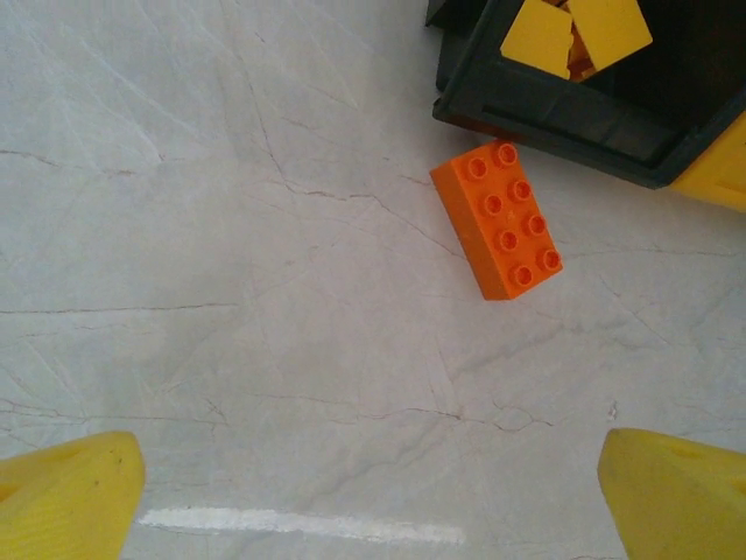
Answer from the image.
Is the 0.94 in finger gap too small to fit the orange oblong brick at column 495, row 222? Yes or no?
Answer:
Yes.
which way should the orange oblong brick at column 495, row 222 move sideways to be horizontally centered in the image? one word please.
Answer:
Left.
